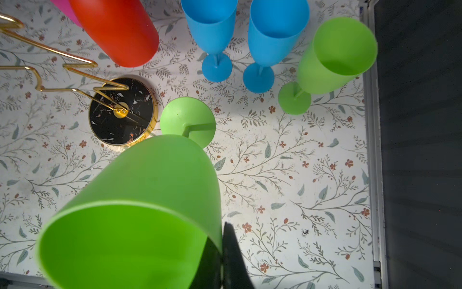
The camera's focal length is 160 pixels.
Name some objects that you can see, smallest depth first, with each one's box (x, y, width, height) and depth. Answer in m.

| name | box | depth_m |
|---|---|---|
| blue plastic goblet | [181, 0, 57, 82] | 0.249 |
| blue plastic goblet | [243, 0, 67, 93] | 0.283 |
| gold metal cup holder | [0, 13, 158, 132] | 0.369 |

